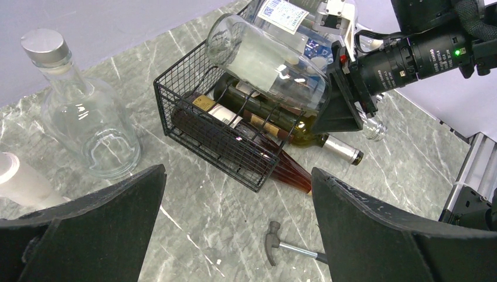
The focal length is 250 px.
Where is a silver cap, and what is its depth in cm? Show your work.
Location: (44, 44)
Edges: (28, 54), (62, 37)
Apparent size = √((62 − 28)² + (54 − 37)²) = 38 px
Actual size ≈ 3.2 cm
Distance = focal length × actual size / apparent size = 250 × 3.2 / 38 = 21.1 cm
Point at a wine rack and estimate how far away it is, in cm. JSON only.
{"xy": [192, 76], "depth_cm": 54.5}
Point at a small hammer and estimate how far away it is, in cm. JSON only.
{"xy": [273, 243], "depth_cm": 39.5}
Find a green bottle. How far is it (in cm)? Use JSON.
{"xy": [232, 90], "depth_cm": 45.9}
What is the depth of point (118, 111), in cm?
34.0
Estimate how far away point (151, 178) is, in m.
0.128
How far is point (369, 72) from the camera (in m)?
0.308
